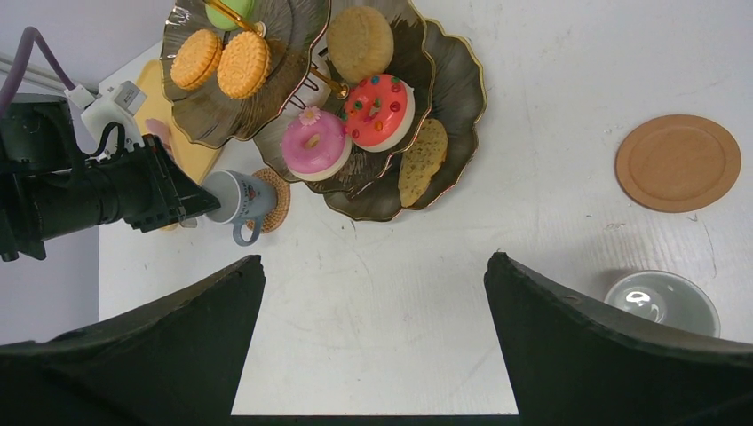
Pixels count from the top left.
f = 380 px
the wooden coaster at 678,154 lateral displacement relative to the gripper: Right: 27.2 centimetres.
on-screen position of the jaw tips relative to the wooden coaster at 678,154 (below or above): Below.
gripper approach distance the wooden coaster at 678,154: 17.9 centimetres.
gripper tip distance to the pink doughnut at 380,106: 20.8 centimetres.
